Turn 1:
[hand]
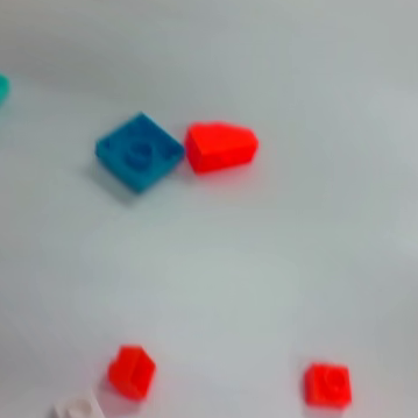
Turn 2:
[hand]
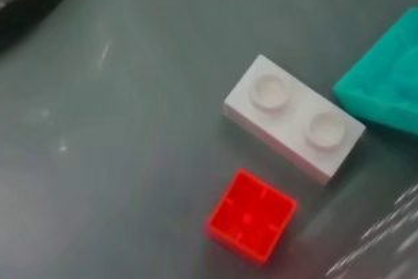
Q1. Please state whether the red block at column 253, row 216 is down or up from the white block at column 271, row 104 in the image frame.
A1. Down

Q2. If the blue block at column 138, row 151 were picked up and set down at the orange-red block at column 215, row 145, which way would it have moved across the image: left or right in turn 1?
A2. Right

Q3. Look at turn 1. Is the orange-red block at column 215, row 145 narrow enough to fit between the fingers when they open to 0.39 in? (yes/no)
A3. No

